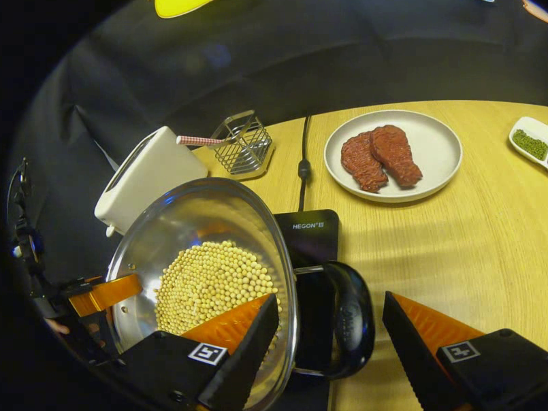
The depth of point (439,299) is 182 millimetres.
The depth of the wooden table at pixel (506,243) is 163 millimetres.
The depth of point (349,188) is 310 millimetres.
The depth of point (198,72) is 496 millimetres.
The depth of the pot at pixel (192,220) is 282 millimetres.
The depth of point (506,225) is 174 millimetres.
